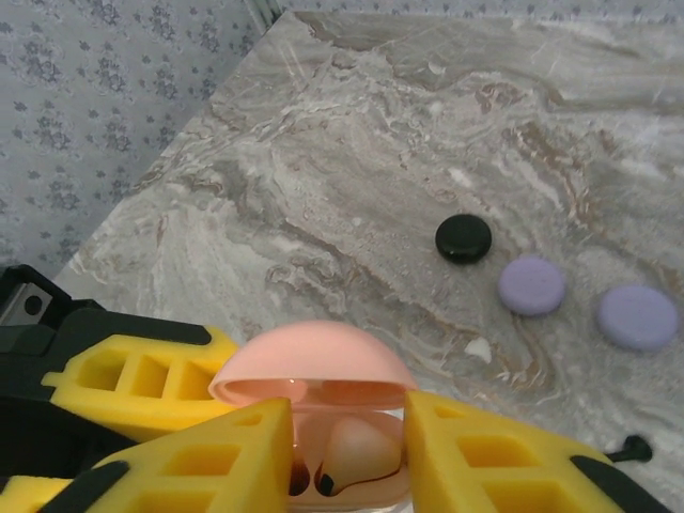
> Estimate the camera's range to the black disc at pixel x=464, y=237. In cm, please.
36.7 cm.
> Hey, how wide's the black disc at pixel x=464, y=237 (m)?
0.048 m.
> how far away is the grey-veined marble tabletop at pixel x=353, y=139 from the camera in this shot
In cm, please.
50.2 cm.
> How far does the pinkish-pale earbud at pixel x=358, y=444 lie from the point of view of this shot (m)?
0.089 m.
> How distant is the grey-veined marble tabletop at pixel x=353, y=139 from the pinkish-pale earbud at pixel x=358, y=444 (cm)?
45.0 cm.
